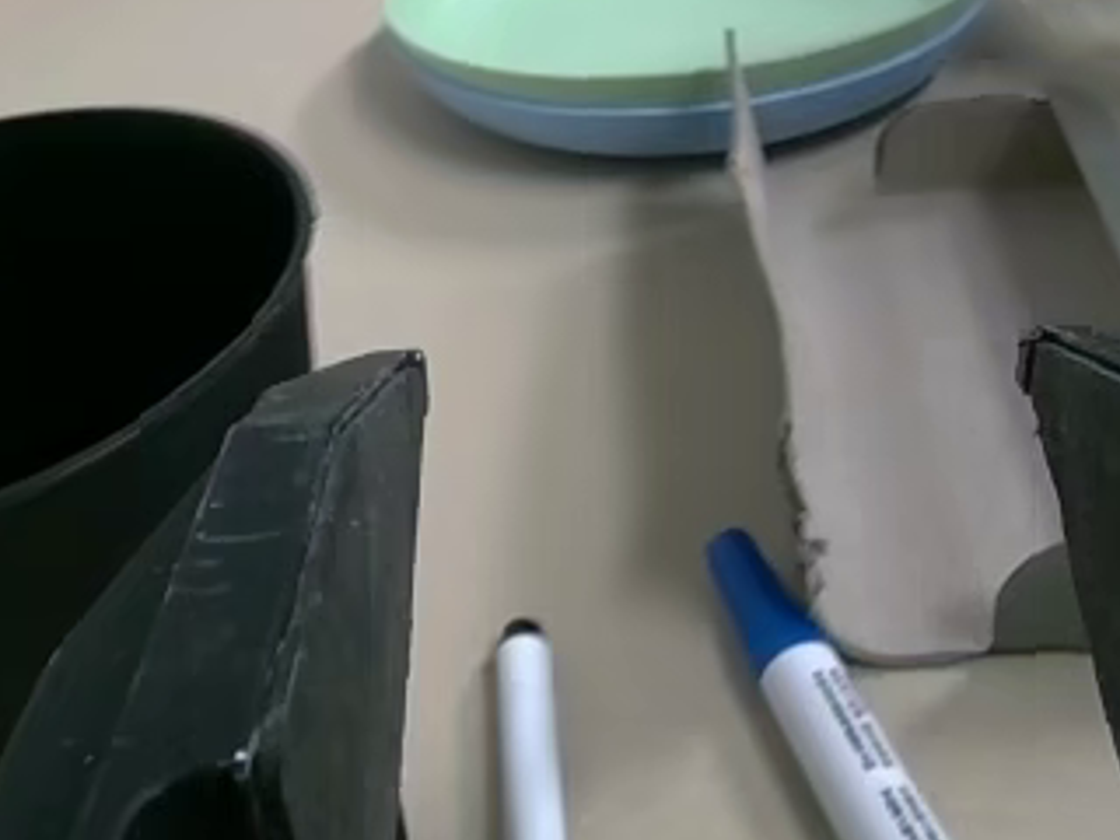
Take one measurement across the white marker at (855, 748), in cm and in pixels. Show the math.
Actual span ≈ 1.3 cm
Endpoints: (805, 776), (885, 733)
Span in the image = √((885 − 805)² + (776 − 733)²) = 91 px
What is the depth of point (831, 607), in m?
0.227
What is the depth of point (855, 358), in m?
0.285
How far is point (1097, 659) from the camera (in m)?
0.093
